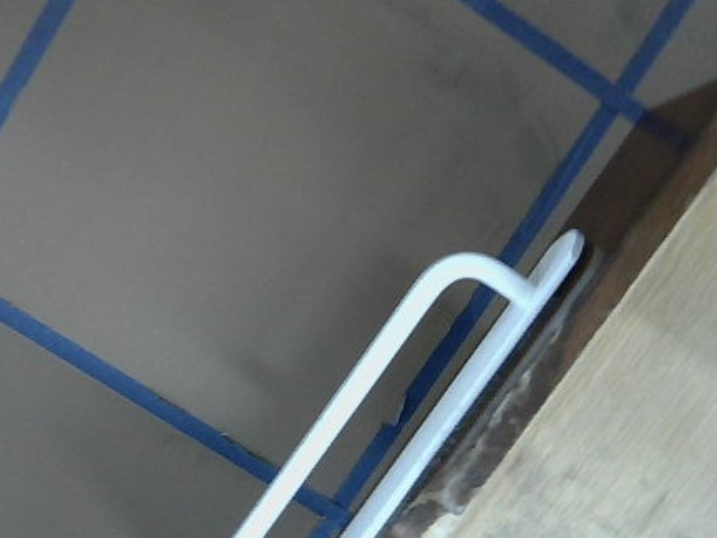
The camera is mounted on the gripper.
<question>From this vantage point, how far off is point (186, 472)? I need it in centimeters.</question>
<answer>Approx. 38.2 cm</answer>
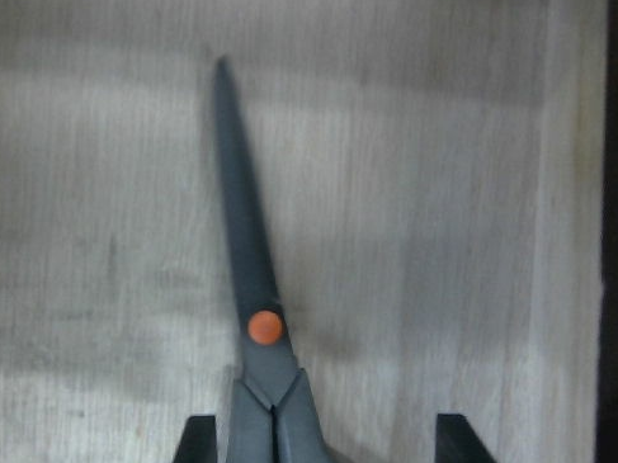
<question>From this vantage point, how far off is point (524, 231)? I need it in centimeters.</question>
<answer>Approx. 21.4 cm</answer>
